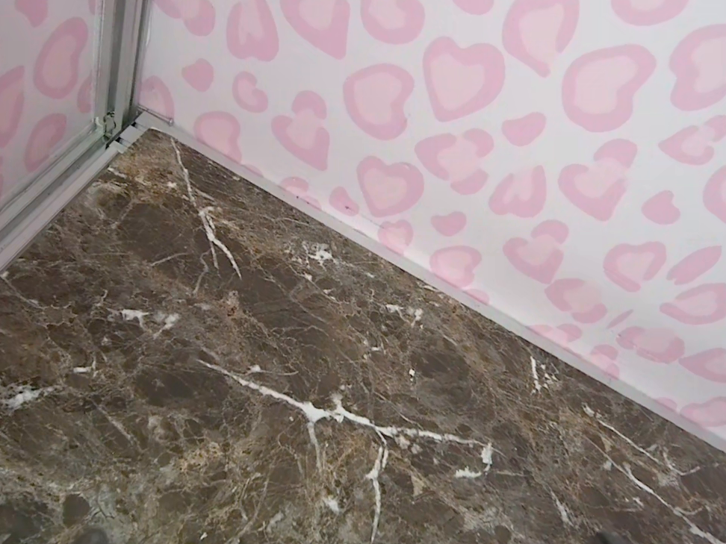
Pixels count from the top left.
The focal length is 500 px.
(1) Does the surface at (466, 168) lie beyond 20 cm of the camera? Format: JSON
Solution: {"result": true}
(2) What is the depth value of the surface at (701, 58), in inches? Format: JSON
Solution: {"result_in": 16.1}
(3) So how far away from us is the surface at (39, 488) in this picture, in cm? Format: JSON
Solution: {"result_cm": 30.3}
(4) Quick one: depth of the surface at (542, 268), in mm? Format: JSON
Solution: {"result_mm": 569}
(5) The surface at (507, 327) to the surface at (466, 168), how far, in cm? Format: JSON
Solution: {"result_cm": 18.4}
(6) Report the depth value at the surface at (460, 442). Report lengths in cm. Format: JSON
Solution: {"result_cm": 46.4}
